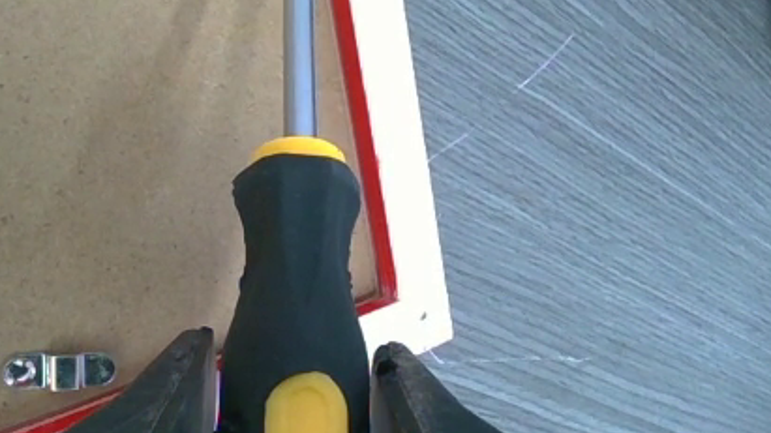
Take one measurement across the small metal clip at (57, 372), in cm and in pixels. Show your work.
Actual span ≈ 2.4 cm
Edge pixels: (2, 372), (115, 372)
Apparent span = 115 - 2 = 113 px
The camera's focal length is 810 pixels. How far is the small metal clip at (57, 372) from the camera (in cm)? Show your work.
Distance from the camera = focal length · actual span / apparent span = 810 · 2.4 / 113 = 17.2 cm
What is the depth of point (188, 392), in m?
0.12
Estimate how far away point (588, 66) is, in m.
0.26
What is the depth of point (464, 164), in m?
0.24
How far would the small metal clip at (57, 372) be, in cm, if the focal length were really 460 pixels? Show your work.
Distance from the camera = focal length · actual span / apparent span = 460 · 2.4 / 113 = 9.8 cm
